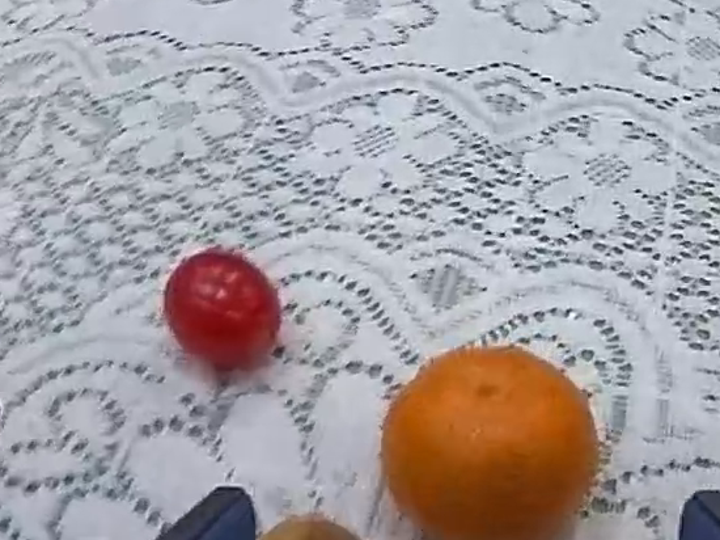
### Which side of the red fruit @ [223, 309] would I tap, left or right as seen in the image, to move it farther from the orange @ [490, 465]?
right

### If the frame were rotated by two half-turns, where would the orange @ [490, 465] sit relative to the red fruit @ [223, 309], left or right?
right

